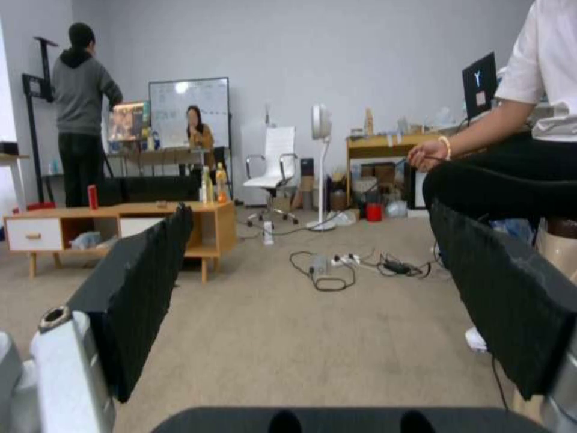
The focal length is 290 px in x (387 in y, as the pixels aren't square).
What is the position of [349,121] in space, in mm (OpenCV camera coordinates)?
(931, -1108, 4659)

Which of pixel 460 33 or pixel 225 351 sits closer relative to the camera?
pixel 225 351

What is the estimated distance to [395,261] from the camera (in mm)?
2161

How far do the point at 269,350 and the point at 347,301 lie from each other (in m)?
0.57

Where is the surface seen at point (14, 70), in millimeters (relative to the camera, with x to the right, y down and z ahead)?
(-3338, -1298, 3511)

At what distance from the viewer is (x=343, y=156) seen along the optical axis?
15.454 ft

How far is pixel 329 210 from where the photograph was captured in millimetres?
3826

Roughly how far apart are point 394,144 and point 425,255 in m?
1.79

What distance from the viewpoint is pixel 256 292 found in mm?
1808

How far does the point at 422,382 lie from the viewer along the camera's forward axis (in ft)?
3.39

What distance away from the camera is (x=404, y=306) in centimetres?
155.9

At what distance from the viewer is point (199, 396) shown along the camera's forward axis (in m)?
1.01

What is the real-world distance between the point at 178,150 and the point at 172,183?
122.3 cm

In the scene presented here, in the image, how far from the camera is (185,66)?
16.808ft

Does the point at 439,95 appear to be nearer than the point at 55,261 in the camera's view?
No

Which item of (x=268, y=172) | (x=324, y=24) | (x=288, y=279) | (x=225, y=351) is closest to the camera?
(x=225, y=351)

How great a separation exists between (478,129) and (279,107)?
417.8 cm

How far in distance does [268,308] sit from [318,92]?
3.71 metres

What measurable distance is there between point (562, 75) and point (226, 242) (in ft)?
5.79

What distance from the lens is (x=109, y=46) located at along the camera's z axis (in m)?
5.17

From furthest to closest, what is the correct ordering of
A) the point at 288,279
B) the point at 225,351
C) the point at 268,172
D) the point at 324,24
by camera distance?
the point at 324,24, the point at 268,172, the point at 288,279, the point at 225,351

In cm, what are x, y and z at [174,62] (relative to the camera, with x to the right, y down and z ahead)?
(-205.2, -201.3, 513.3)

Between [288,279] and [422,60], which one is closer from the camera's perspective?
[288,279]
